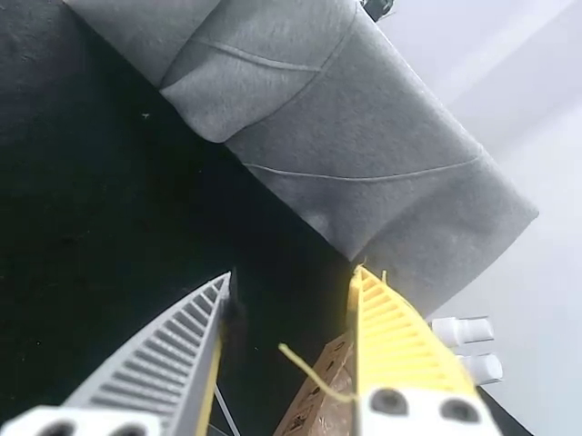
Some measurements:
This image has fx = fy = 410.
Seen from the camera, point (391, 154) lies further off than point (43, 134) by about 97 millimetres.
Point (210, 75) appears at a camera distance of 398 millimetres.
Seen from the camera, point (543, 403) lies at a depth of 797 millimetres.
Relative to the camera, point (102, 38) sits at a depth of 444 millimetres.
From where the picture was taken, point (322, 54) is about 341 millimetres away.
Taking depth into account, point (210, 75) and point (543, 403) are 859 millimetres apart.
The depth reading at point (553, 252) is 878 millimetres.
